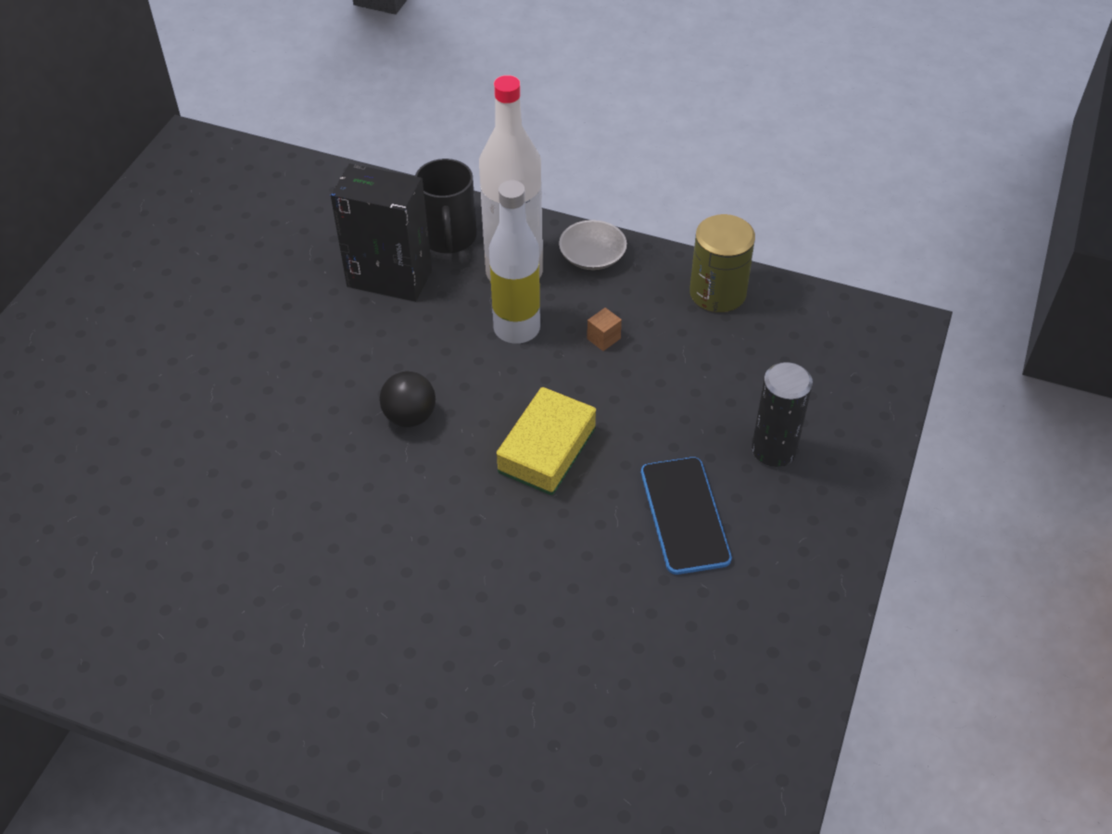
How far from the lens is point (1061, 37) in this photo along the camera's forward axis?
3.347m

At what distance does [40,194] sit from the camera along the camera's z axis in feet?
5.624

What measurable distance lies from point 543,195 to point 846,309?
138.4 centimetres

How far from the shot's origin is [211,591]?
4.732ft

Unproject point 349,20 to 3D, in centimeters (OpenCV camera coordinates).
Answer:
(-53.3, -102.4, 340.1)

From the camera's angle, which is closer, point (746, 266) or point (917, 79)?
point (746, 266)

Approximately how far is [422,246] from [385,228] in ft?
0.246

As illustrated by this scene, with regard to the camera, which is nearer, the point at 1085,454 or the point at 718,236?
the point at 718,236

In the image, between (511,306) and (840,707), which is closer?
(840,707)

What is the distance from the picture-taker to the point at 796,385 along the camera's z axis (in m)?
1.450

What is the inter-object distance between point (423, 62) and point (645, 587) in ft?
7.147

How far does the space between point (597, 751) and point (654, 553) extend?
246 mm

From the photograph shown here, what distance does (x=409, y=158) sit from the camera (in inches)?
120.46

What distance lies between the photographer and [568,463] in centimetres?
153.1

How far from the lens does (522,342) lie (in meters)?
1.670

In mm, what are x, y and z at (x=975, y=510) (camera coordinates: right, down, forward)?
(776, 172, 2435)

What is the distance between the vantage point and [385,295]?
1.722 meters
